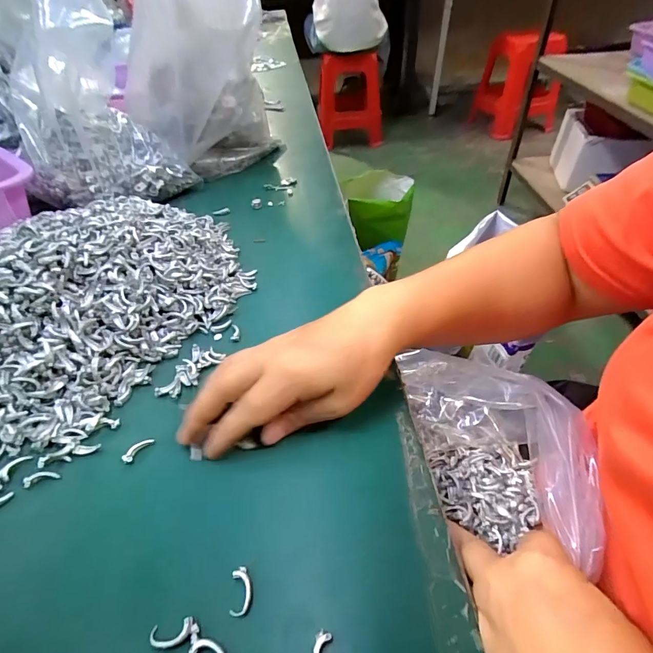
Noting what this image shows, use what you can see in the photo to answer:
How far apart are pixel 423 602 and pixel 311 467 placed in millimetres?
93

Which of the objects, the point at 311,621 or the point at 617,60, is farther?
the point at 617,60

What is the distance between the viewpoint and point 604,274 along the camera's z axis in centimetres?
26.7

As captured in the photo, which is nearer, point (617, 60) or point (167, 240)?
point (167, 240)

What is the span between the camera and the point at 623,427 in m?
0.201

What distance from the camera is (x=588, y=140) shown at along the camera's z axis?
128.0 centimetres

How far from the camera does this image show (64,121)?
20.64 inches

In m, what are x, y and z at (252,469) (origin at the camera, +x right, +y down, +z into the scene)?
(-0.047, 0.091, 0.254)

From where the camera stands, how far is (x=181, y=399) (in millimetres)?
297

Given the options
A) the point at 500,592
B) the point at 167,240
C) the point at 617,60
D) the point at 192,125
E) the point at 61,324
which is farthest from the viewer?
the point at 617,60

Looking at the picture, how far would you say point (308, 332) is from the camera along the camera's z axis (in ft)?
0.869

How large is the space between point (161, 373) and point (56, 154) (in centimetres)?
37.4

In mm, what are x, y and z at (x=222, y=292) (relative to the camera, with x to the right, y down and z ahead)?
(-97, -32, 372)

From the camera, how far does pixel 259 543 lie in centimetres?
22.5

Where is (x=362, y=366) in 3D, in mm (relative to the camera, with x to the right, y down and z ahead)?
(22, 25, 249)

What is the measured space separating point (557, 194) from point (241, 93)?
142.6cm

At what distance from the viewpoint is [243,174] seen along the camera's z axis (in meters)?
0.573

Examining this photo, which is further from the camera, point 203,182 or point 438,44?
point 438,44

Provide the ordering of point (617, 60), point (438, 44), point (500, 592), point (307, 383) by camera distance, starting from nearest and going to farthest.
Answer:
1. point (500, 592)
2. point (307, 383)
3. point (617, 60)
4. point (438, 44)

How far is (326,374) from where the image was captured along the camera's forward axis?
0.240 meters

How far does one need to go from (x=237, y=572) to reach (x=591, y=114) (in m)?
1.606

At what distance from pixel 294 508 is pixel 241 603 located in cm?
5.3

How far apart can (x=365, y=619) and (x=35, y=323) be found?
0.311m
